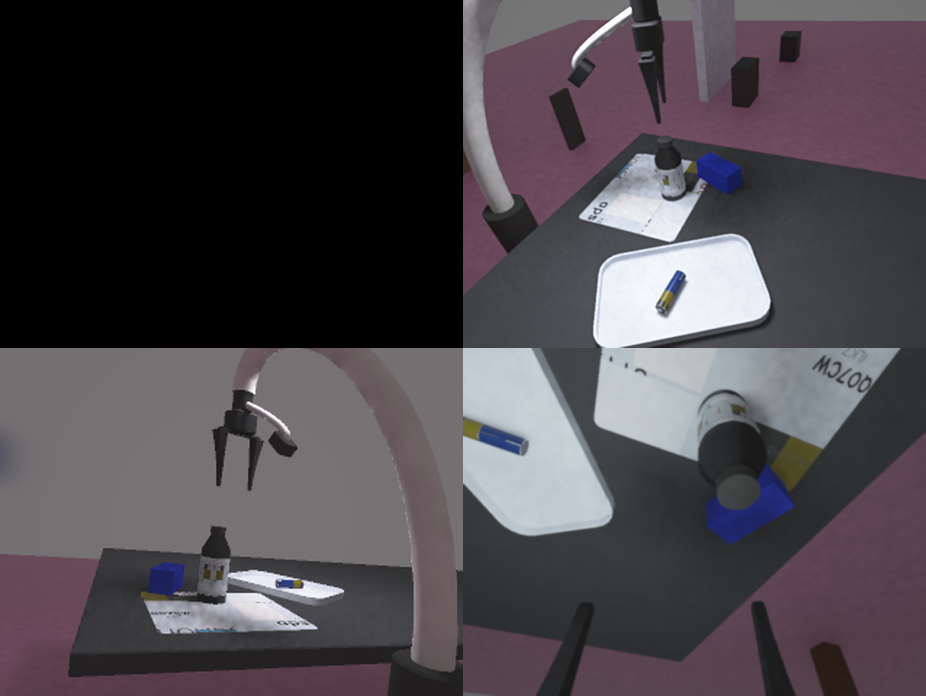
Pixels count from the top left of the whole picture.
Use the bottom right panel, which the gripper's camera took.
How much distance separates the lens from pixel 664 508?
14.88 inches

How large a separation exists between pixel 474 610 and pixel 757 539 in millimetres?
638

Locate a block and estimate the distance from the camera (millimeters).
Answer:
(753,515), 320 millimeters

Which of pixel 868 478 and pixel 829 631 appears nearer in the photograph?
pixel 868 478

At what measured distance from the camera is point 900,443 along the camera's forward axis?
0.308 metres

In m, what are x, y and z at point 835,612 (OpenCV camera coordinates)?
(1.015, 0.650, 1.862)

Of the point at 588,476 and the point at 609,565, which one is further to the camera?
the point at 609,565

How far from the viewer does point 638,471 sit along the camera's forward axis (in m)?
0.337

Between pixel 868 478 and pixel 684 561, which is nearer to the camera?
pixel 868 478

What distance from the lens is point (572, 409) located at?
0.934 feet

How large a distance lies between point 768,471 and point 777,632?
2.104m

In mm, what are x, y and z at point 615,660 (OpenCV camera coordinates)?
(-765, 1333, 2494)

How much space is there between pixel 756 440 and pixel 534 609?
23.88 inches

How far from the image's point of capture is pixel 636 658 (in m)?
2.475

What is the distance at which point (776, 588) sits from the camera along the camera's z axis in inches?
65.75

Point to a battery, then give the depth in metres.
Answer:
[495,437], 0.284 metres

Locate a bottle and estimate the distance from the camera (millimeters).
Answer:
(730, 449), 188 millimeters

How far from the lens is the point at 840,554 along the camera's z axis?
1.442 m

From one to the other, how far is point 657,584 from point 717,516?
24.2 cm

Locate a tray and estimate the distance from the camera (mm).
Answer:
[552, 454], 318 mm

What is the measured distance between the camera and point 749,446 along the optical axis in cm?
19.0
